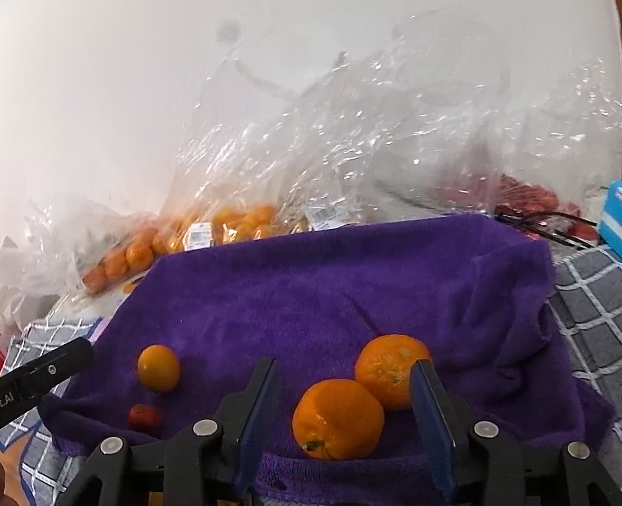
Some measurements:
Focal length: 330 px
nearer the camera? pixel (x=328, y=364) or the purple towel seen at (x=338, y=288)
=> Pixel (x=328, y=364).
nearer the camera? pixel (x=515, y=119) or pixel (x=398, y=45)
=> Pixel (x=398, y=45).
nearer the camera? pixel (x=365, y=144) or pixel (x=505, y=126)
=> Pixel (x=365, y=144).
